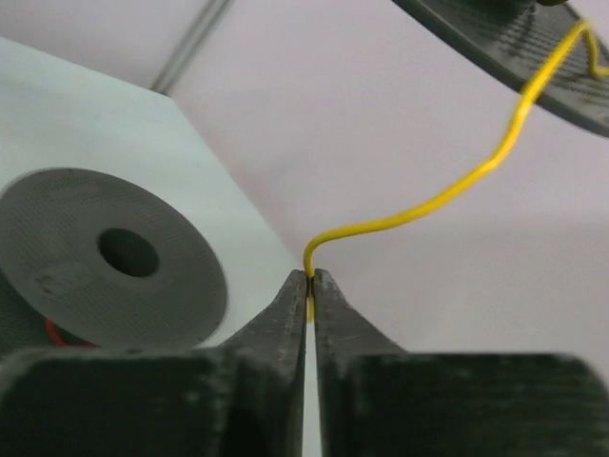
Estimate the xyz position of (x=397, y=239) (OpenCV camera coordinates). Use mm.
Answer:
(150, 18, 661)

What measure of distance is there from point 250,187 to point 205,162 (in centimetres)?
9.7

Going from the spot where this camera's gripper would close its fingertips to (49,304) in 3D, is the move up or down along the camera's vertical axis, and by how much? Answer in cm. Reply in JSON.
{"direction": "down", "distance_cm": 3.1}

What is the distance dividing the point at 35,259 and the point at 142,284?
0.254ft

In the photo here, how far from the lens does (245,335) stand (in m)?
0.09

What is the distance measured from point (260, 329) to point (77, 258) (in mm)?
266

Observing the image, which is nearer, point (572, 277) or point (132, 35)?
point (572, 277)

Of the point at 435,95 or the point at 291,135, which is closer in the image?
the point at 435,95

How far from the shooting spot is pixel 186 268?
383mm

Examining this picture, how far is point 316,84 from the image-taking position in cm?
72.4

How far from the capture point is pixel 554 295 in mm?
562

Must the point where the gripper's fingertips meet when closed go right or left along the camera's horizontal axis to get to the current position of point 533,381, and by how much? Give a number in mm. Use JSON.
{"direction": "right", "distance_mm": 17}

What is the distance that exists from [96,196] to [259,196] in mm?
425

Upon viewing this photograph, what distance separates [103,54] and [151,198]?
0.50 meters

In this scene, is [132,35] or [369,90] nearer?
[369,90]

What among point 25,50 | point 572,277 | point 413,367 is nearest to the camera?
point 413,367

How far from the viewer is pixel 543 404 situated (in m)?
0.03

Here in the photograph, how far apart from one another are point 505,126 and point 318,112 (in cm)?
30.5

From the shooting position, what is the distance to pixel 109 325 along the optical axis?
0.925 feet

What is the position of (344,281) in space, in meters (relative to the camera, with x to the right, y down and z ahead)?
(0.069, 0.090, 0.701)

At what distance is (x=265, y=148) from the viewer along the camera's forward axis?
0.77 metres

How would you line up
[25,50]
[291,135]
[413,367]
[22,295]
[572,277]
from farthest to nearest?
[291,135], [25,50], [572,277], [22,295], [413,367]

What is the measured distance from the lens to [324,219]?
717 mm

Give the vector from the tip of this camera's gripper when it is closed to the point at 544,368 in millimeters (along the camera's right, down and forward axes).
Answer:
(18, -6, -116)

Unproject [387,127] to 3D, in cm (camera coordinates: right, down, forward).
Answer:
(13.6, -16.5, 66.6)

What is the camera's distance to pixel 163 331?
1.014 feet

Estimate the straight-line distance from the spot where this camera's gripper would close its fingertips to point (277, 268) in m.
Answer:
0.50
